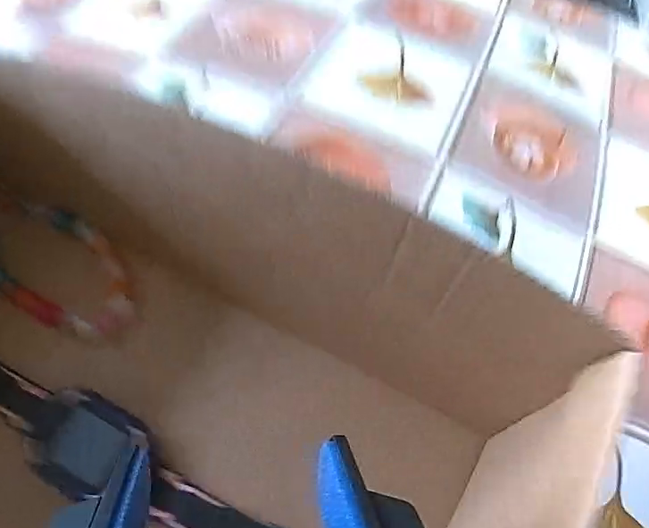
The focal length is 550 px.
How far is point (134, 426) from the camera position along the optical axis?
19.1 centimetres

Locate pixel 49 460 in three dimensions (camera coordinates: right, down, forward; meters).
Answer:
(-0.101, 0.072, 0.176)

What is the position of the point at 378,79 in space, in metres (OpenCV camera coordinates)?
(0.035, -0.113, 0.324)

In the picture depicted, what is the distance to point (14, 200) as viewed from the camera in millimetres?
237

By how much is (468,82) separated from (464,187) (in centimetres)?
8.8

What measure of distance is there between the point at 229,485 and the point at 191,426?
0.090 feet

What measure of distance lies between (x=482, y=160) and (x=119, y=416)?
0.754 feet

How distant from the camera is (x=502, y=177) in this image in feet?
0.962

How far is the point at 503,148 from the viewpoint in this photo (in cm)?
30.4

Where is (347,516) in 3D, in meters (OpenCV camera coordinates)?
(0.005, 0.044, 0.089)

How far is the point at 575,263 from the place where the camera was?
271mm

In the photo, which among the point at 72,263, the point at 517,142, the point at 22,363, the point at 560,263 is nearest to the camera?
the point at 22,363

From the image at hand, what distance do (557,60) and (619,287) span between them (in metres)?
0.183

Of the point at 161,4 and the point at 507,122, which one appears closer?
the point at 507,122

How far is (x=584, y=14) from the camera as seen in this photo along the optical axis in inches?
15.95

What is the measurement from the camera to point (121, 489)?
0.290 ft

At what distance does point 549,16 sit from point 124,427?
16.67 inches

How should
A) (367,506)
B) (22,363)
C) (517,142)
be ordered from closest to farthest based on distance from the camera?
(367,506), (22,363), (517,142)

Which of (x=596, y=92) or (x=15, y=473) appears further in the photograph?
(x=596, y=92)

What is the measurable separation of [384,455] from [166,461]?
8.4cm

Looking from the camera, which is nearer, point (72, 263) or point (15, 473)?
point (15, 473)

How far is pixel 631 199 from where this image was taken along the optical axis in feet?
0.985

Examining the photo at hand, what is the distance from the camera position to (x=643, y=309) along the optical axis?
0.861 ft
